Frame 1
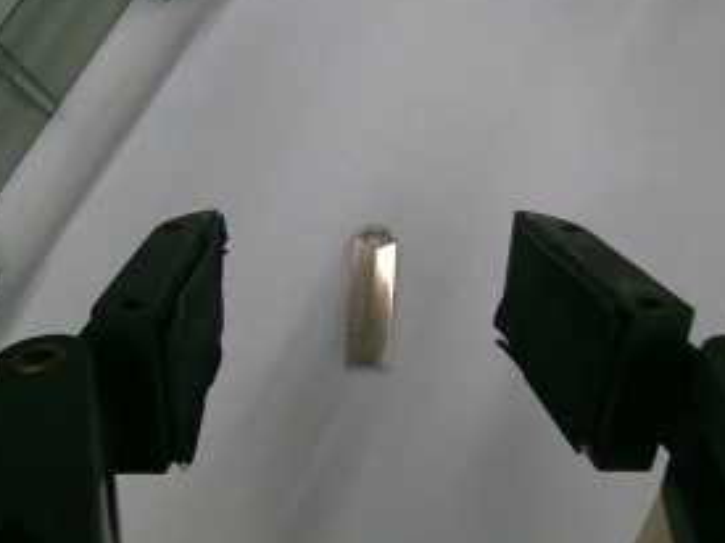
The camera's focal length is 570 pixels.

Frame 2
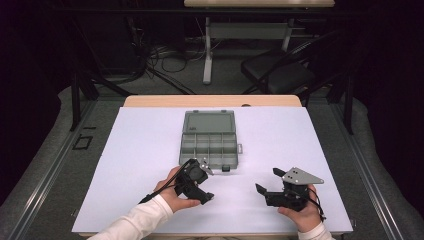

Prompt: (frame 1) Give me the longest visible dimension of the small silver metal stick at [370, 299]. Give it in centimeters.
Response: ~4 centimetres

